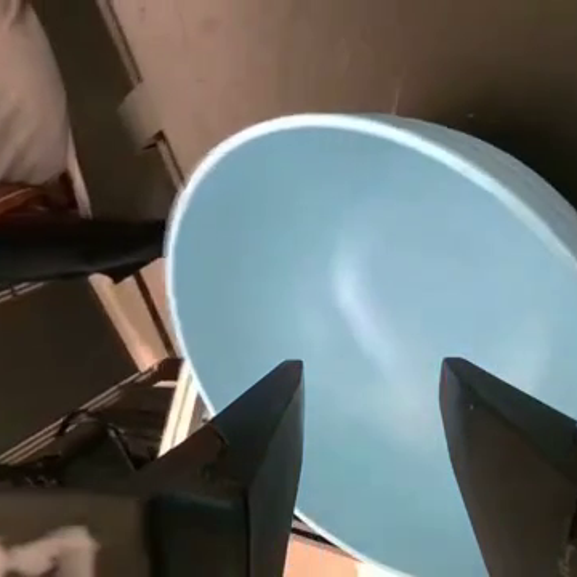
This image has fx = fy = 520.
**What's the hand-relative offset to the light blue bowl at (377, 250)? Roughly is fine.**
right 0.01 meters, then up 0.00 meters, then forward 0.10 meters

